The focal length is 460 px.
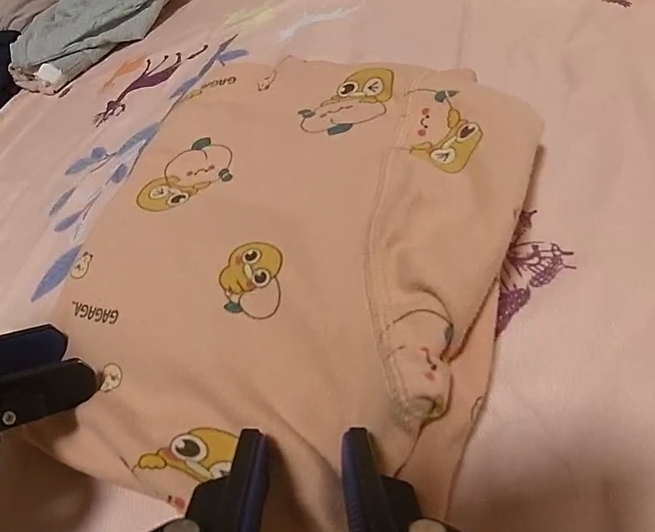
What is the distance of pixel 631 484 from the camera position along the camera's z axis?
8.9 centimetres

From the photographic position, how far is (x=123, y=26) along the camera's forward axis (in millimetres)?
467

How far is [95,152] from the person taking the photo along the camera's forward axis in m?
0.293

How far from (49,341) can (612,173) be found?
0.752 feet

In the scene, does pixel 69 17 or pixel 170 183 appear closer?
pixel 170 183

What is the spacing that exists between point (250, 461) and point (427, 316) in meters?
0.057

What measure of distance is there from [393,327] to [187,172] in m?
0.122

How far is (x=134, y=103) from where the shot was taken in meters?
0.330

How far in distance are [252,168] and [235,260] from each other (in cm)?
4.8

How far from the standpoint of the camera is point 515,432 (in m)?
0.109

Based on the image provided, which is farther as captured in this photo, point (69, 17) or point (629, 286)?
point (69, 17)

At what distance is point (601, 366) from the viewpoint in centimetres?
11.2

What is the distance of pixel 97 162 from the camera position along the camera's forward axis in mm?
279

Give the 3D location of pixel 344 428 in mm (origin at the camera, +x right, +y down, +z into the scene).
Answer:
(5, 42, 113)

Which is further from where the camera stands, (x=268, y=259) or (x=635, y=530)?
(x=268, y=259)

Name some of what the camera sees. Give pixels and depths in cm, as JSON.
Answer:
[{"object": "grey garment", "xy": [104, 12], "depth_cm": 46.5}]

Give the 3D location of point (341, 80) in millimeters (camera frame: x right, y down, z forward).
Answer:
(7, -89, 205)

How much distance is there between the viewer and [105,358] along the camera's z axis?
0.145 m
